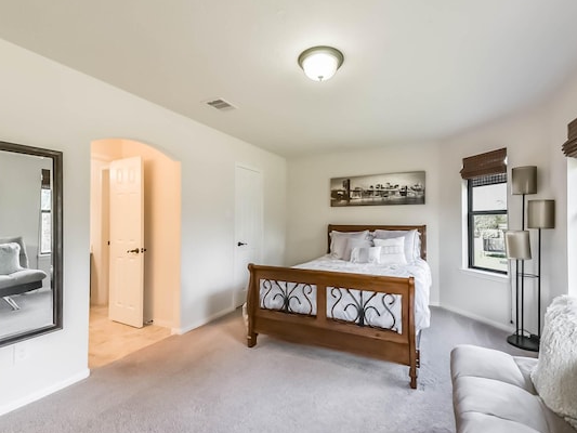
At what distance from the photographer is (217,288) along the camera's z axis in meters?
3.95

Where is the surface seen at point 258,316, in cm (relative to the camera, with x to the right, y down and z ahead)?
(-29, 101, 297)

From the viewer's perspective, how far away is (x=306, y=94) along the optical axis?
2.79 metres

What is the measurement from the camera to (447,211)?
4.12 meters

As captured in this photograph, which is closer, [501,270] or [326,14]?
[326,14]

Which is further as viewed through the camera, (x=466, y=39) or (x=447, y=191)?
(x=447, y=191)

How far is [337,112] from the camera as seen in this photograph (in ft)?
10.5

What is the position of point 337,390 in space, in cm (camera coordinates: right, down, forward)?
(38, 132, 221)

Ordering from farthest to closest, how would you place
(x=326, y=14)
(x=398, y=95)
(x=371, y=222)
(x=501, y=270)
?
(x=371, y=222), (x=501, y=270), (x=398, y=95), (x=326, y=14)

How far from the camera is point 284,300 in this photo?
2868 millimetres

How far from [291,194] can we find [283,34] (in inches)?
149

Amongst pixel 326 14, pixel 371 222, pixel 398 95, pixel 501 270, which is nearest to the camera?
pixel 326 14

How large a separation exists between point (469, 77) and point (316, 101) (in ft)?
4.39

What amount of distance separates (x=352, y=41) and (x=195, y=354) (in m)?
2.95

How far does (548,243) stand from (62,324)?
14.6 ft

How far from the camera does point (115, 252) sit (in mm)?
3776

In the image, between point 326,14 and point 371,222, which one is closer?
point 326,14

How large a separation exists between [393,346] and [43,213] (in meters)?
2.85

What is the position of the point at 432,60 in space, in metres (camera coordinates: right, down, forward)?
(1.07, -1.16, 2.13)

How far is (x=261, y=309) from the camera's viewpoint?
297 centimetres

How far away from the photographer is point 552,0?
1530 mm

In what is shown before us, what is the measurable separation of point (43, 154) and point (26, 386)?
5.45 feet

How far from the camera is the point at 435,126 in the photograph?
3.61m
